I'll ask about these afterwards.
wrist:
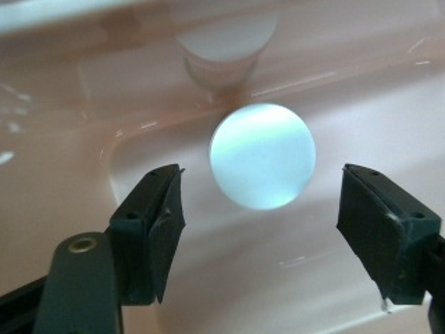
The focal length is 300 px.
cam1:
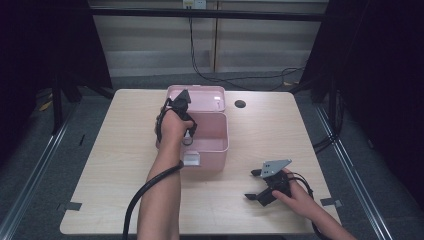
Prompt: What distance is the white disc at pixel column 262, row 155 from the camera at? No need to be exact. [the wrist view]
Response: About 4in from the camera.

